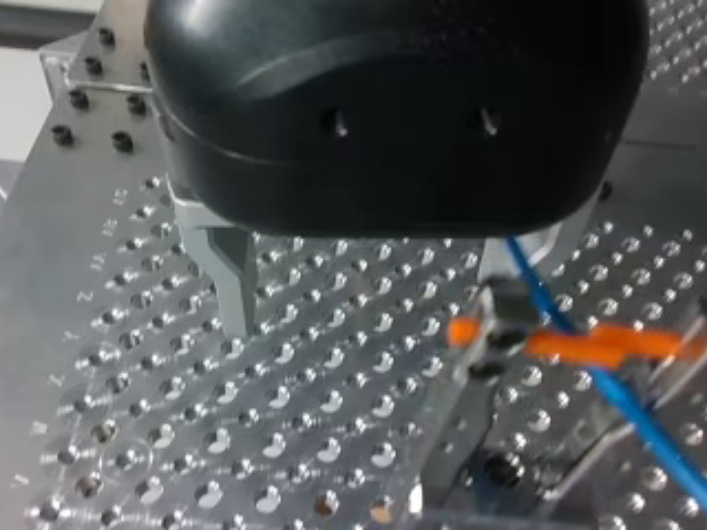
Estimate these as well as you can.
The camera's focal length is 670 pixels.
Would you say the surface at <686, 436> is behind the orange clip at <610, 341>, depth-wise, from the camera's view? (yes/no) yes
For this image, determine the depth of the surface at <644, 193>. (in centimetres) approx. 35.6cm
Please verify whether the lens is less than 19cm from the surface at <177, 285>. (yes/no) no
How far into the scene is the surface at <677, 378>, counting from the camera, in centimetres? approx. 8.3cm
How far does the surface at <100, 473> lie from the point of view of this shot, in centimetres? approx. 22.6cm
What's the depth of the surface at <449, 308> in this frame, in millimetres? approx. 293mm
